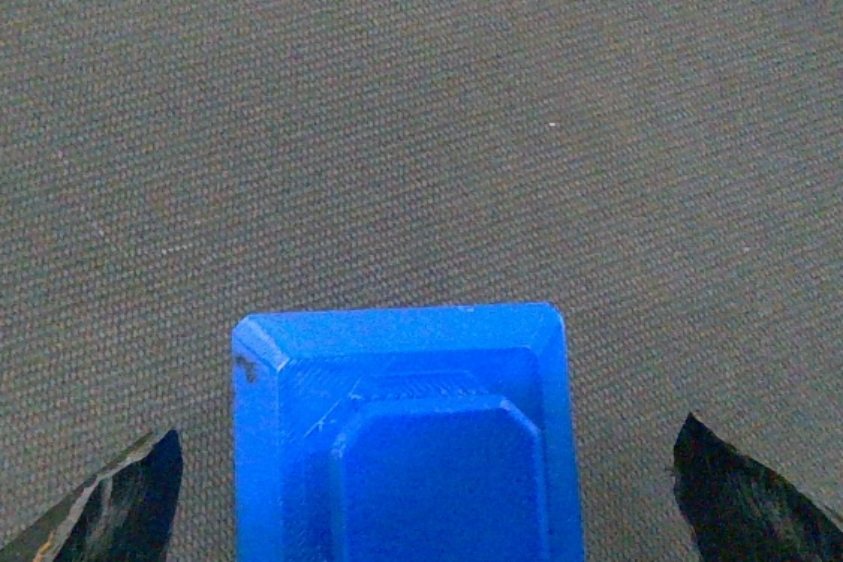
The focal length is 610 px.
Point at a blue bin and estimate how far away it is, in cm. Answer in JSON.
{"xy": [412, 532], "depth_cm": 7.4}
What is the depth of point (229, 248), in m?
0.147
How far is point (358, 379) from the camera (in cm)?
8.1
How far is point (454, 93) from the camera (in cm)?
16.2
